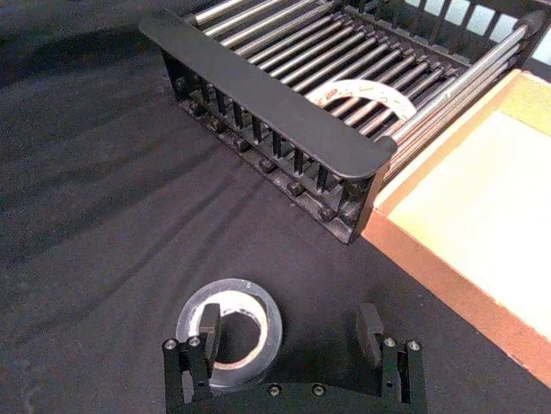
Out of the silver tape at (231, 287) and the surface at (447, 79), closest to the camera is the silver tape at (231, 287).
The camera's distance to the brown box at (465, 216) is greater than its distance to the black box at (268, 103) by 5.3 cm.
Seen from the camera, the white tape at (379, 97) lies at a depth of 30.2 cm.
